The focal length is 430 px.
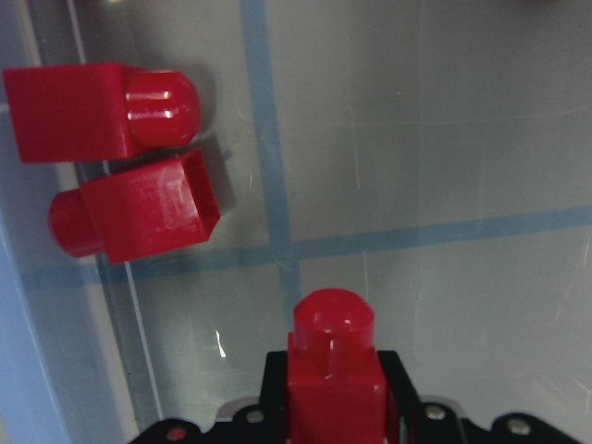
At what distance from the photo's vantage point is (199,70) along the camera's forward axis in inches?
6.88

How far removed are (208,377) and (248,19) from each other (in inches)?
6.55

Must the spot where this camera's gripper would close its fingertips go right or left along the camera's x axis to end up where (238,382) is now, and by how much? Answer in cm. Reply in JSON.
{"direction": "left", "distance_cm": 4.3}

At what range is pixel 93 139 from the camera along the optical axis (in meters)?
0.143

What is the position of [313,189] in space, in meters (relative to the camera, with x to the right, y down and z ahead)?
(0.007, -0.015, 0.192)

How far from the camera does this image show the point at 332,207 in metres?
0.195

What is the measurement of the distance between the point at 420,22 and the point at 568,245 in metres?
0.127

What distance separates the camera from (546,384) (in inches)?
9.04

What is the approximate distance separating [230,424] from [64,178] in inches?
5.00

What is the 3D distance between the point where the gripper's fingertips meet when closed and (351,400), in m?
0.028

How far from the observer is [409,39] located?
0.580ft

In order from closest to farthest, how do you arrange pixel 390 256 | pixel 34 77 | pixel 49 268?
pixel 34 77 → pixel 49 268 → pixel 390 256

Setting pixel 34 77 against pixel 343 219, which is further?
pixel 343 219

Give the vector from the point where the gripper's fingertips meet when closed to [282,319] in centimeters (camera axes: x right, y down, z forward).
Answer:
(-2.0, -1.1, 4.8)

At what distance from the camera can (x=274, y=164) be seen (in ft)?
0.615

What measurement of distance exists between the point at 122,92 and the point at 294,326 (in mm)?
96

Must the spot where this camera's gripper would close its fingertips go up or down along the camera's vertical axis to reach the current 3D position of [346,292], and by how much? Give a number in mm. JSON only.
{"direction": "up", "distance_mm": 34}

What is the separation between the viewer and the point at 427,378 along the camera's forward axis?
8.81 inches

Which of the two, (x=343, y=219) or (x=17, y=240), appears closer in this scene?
(x=17, y=240)

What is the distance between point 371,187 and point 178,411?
0.489 ft

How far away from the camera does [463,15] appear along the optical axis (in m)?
0.176

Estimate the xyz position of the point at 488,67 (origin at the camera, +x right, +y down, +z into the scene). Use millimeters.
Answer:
(81, -66, 182)

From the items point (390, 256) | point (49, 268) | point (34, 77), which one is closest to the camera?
point (34, 77)

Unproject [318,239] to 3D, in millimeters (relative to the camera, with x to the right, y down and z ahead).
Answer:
(9, 7, 198)

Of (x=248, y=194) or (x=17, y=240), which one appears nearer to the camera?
(x=17, y=240)

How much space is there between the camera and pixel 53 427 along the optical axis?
18.0 centimetres
